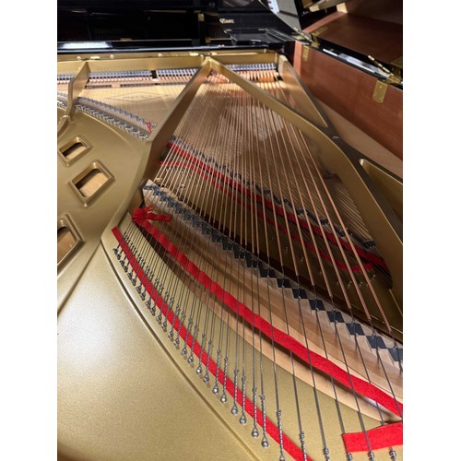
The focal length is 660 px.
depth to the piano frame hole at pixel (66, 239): 115cm
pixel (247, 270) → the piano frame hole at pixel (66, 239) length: 33cm
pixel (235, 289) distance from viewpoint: 102cm
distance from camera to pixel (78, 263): 103cm
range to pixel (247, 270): 106cm
